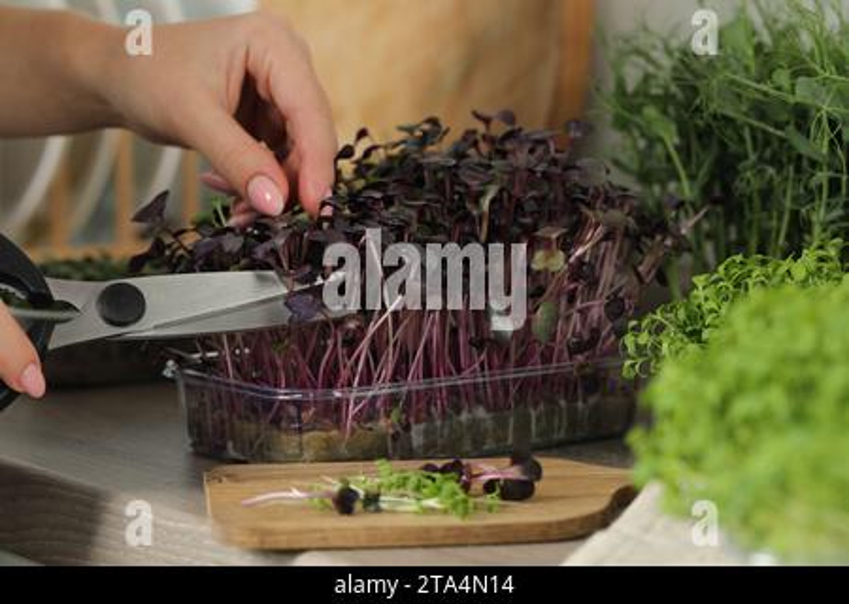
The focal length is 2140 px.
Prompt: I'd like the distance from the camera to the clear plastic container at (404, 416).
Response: I'd estimate 31.9 inches.

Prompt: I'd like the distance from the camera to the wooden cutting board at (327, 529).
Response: I'd estimate 27.4 inches.

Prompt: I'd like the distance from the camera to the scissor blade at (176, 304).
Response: I'd estimate 31.1 inches.

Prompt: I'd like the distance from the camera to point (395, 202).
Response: I'd estimate 32.3 inches.

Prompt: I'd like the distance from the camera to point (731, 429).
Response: I'd estimate 23.4 inches.

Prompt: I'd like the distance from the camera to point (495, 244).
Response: I'd estimate 32.5 inches.

